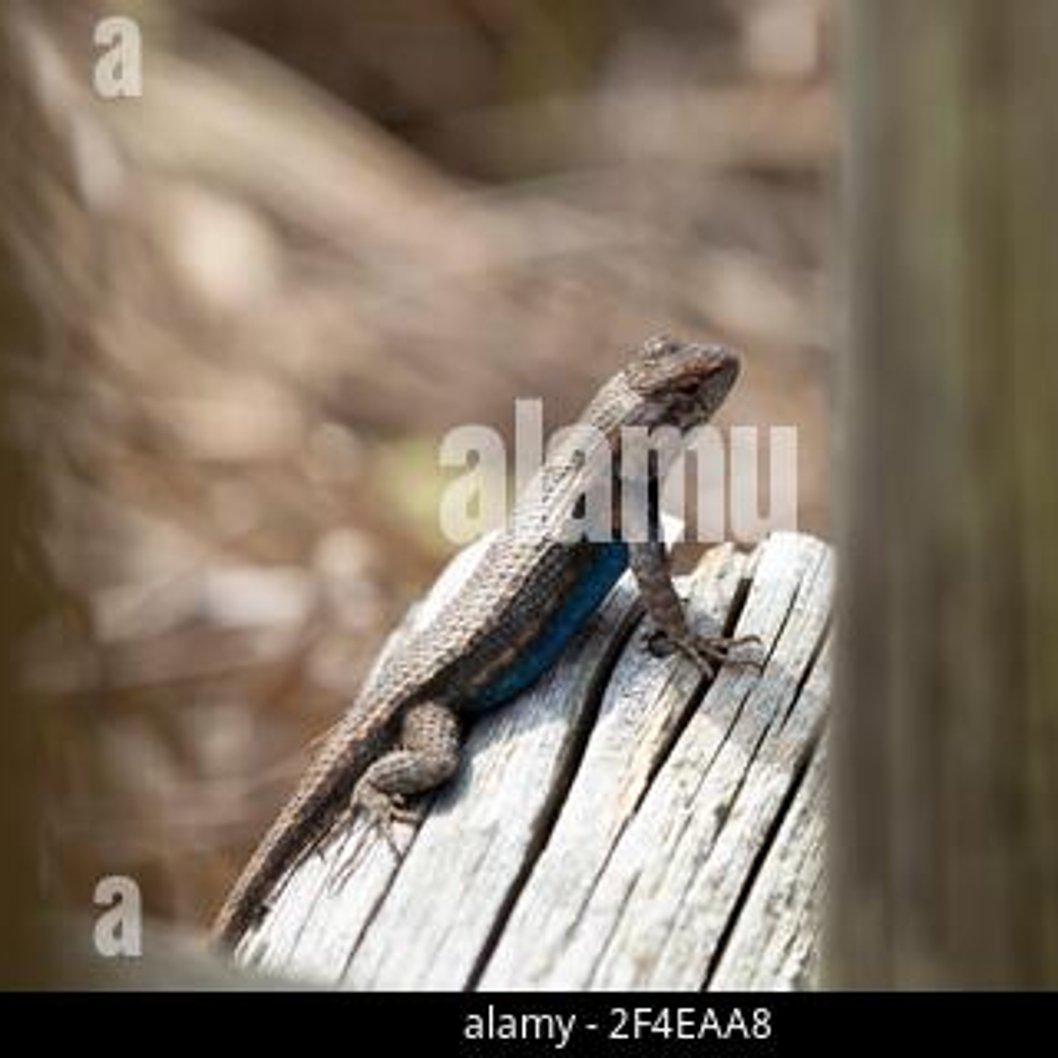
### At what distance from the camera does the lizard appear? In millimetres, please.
321 millimeters

